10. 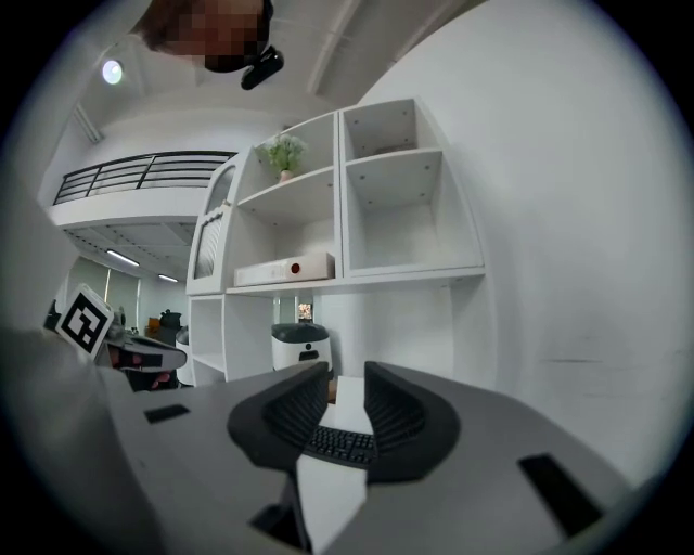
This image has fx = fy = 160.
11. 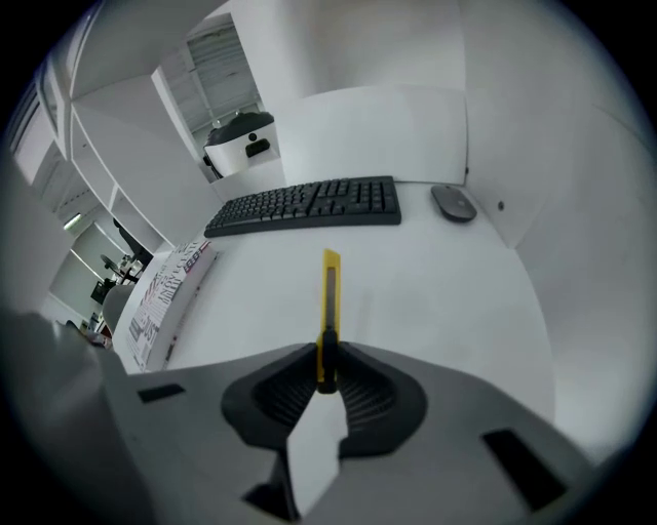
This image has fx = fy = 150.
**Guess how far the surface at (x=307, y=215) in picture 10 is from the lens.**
That's 61.6 cm.

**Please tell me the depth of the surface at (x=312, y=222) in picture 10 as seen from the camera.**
The camera is 67.0 cm from the surface at (x=312, y=222) in picture 10.

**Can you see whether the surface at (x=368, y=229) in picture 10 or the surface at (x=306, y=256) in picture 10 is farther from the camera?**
The surface at (x=368, y=229) in picture 10 is further away.

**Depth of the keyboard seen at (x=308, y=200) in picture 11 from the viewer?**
The depth is 26.0 cm.

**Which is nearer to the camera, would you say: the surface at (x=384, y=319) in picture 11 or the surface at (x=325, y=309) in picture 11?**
Should be the surface at (x=325, y=309) in picture 11.

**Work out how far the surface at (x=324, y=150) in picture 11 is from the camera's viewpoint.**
Roughly 27.6 cm from the viewpoint.

